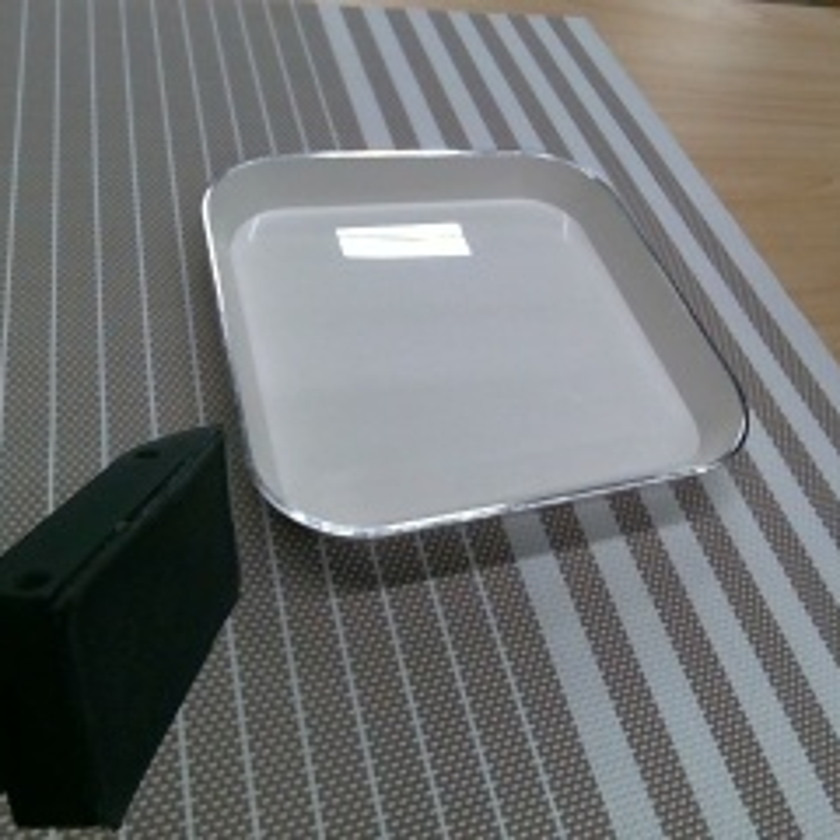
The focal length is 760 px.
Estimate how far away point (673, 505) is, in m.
0.23
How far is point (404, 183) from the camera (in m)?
0.28
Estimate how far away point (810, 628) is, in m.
0.21
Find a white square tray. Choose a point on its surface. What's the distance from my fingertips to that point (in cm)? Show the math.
Where the fingertips would meet: pixel (548, 470), depth ≈ 11.4 cm
White square tray: pixel (460, 348), depth ≈ 25.0 cm
Forward = object depth - fingertip depth = 25.0 - 11.4 = 13.6 cm
Right of the fingertips ≈ -1.7 cm
Down from the fingertips ≈ -3.1 cm
Total distance = √(forward² + right² + down²) = √(13.6² + (-1.7)² + (-3.1)²) = 14.1 cm
